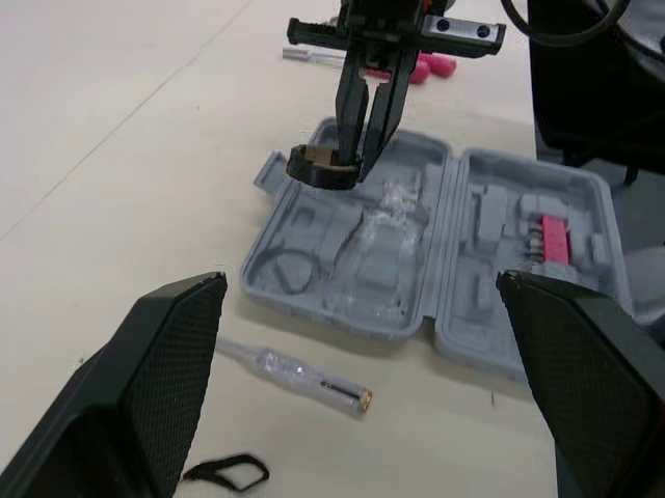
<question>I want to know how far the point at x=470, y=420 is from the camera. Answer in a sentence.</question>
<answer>Measured from the camera, the point at x=470, y=420 is 23.1 centimeters away.</answer>
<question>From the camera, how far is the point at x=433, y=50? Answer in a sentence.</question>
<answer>The distance from the camera to the point at x=433, y=50 is 21.3 centimeters.</answer>
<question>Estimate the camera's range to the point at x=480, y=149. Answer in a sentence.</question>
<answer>From the lens, the point at x=480, y=149 is about 34.7 centimeters away.</answer>
